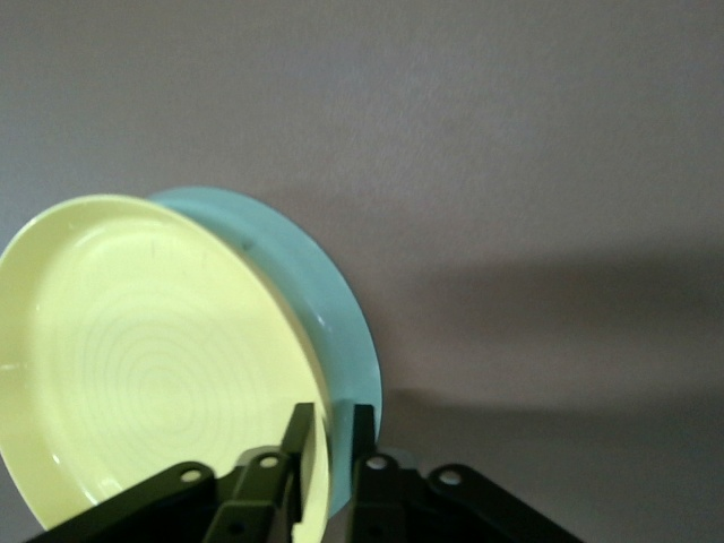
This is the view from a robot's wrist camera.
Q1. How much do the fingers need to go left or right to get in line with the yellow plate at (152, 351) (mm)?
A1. left: 87 millimeters

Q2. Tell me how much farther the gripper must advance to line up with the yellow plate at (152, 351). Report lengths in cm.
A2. about 4.1 centimeters

